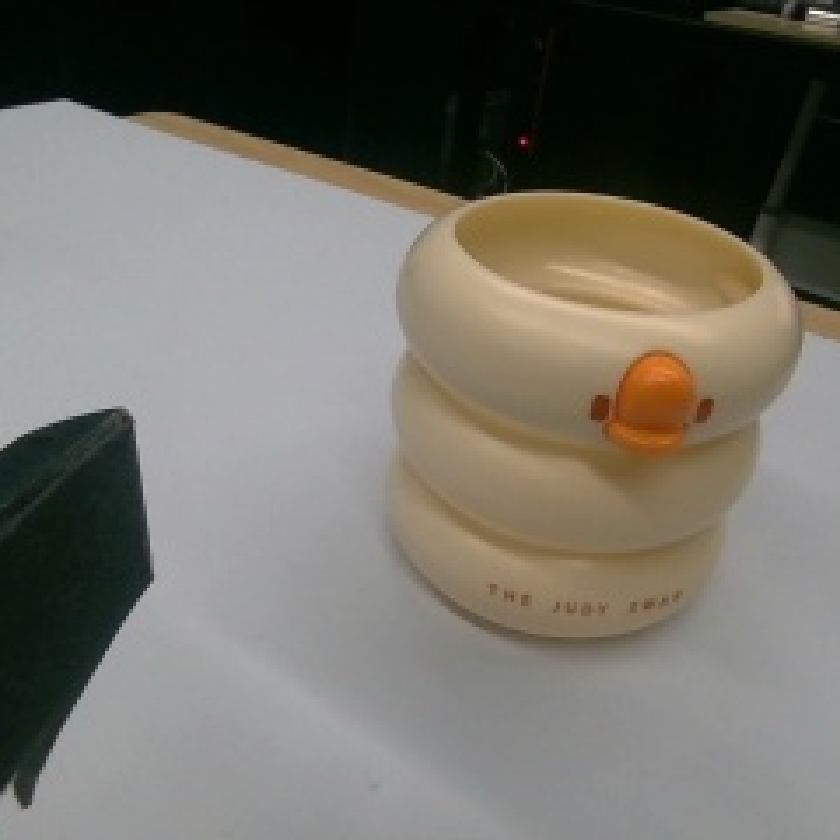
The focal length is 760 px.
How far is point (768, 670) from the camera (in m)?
0.212
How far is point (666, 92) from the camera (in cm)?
155.4
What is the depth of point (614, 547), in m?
0.185
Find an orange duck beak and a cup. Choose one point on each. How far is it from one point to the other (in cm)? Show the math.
Orange duck beak: at (652, 400), depth ≈ 15.6 cm
Cup: at (579, 421), depth ≈ 16.3 cm
Offset across the image ≈ 1.4 cm
Depth offset = 16.3 − 15.6 = 0.7 cm
Straight-line distance = √(offset across the image² + depth offset²) = √(1.4² + 0.7²) = 1.6 cm
